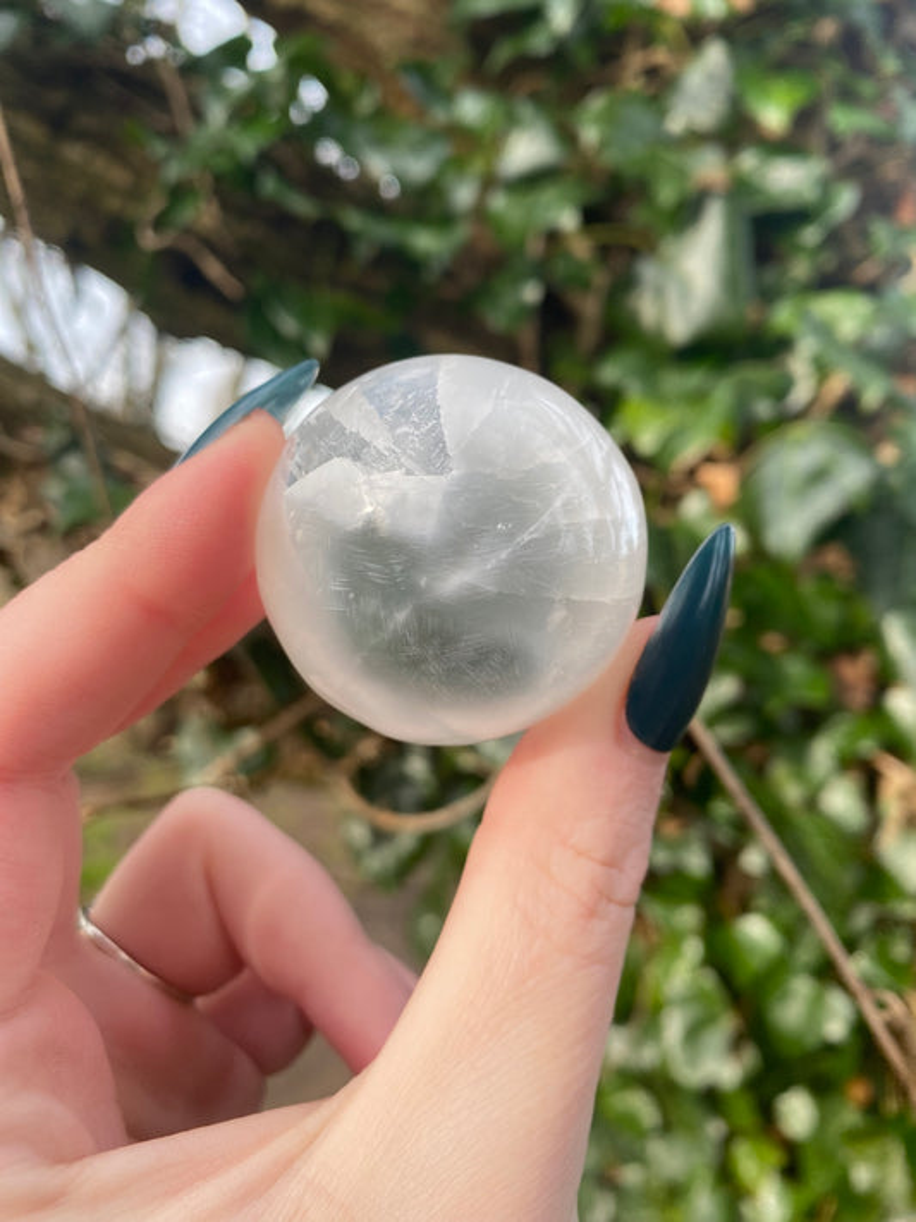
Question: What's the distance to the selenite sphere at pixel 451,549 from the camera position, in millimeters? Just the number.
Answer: 126

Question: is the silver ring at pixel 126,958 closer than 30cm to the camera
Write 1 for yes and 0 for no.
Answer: 1

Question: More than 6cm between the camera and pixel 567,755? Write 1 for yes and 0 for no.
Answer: 1

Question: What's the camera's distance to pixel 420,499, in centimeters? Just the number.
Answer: 12.7

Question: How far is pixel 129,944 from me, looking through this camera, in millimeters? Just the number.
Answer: 171

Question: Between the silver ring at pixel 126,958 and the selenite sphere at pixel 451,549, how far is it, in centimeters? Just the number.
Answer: 7.8

